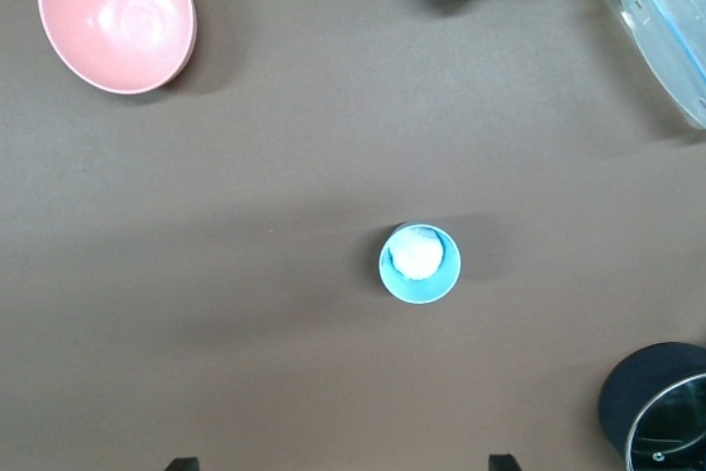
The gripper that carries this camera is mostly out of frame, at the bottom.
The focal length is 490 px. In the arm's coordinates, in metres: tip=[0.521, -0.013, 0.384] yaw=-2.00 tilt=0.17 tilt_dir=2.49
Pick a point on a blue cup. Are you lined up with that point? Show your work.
Blue cup: pixel (418, 263)
Where the gripper would land: (378, 238)
Offset right in the picture ≈ 0.043 m
Offset up in the picture ≈ -0.027 m
Picture right, in the arm's axes = (cos(yaw), sin(yaw)) = (cos(-2.00), sin(-2.00)) = (-0.416, -0.909)
Picture up, in the arm's axes = (-sin(yaw), cos(yaw)) = (0.909, -0.416)
Move = offset right × picture right + offset up × picture up = 0.043 × (-0.416, -0.909) + (-0.027) × (0.909, -0.416) = (-0.042, -0.028) m
Goal = tip + move = (0.521, -0.013) + (-0.042, -0.028) = (0.479, -0.041) m
Distance to move = √((-0.042)² + (-0.028)²) = 0.050 m
Lined up (within 0.02 m)? 0.050 ≥ 0.02, so no
